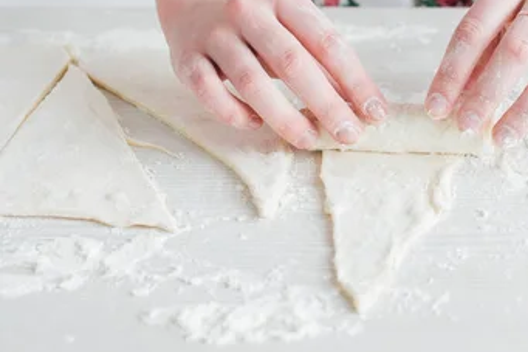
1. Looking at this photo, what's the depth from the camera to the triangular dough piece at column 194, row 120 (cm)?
Looks like 111.2 cm.
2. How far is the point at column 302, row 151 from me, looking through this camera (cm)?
It's roughly 109.1 cm from the lens.
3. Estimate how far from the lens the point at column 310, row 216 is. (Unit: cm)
Around 101.7 cm.
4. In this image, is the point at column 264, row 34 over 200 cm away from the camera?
No
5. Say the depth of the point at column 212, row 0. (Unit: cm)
Somewhere near 110.1 cm.
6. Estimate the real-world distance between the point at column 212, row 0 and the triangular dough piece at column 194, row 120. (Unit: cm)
Straight line: 8.4 cm.
